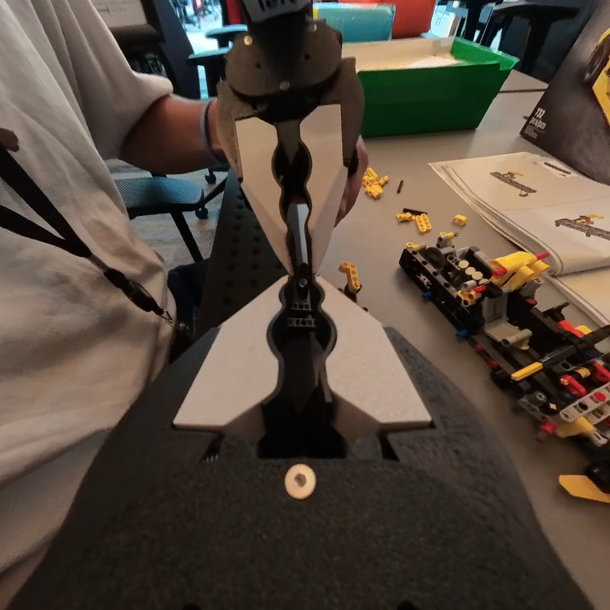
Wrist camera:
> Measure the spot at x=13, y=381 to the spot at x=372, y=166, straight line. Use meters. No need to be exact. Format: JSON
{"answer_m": 0.48}
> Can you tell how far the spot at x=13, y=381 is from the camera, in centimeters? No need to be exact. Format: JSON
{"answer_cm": 14}
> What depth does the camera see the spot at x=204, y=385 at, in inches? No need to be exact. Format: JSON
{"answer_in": 3}
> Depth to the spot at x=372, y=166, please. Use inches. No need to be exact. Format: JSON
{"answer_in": 17}
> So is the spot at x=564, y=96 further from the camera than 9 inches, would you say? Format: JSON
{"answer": true}
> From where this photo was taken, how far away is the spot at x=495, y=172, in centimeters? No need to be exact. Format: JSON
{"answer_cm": 41}
